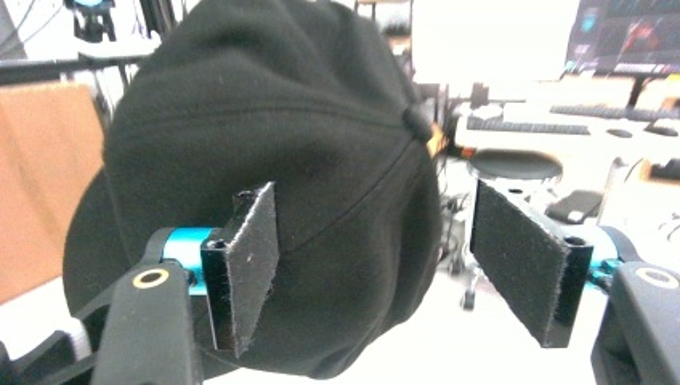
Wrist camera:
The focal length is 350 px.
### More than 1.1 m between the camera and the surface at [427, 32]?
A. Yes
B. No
A. Yes

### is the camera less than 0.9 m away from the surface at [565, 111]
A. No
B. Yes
A. No

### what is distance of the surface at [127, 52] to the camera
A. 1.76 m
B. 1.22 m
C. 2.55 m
B. 1.22 m

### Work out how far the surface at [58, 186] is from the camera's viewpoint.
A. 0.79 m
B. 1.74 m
B. 1.74 m

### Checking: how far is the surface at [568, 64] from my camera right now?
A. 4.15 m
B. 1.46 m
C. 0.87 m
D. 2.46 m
B. 1.46 m

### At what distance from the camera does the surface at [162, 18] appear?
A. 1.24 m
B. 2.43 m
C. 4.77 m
A. 1.24 m

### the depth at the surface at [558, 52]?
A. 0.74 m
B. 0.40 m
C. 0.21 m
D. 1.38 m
D. 1.38 m

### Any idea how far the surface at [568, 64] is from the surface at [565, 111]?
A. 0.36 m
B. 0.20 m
B. 0.20 m

